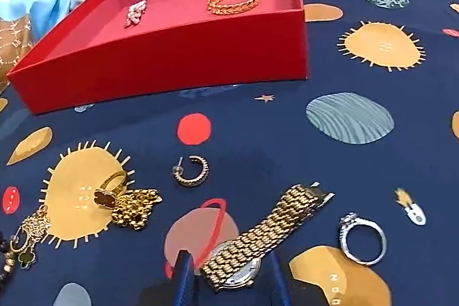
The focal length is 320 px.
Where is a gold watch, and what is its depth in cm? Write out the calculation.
Location: (260, 243)
Endpoints: (213, 287), (307, 186)
Apparent size = √((307 - 213)² + (287 - 186)²) = 138 px
Physical size ≈ 6.1 cm
Depth = focal length · physical size / apparent size = 320 · 6.1 / 138 = 14.1 cm
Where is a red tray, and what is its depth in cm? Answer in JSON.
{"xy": [178, 63], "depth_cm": 19.5}
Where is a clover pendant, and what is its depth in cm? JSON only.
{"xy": [32, 237], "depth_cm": 16.2}
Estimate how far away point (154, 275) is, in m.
0.14
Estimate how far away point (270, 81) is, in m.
0.20
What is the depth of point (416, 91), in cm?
17.4
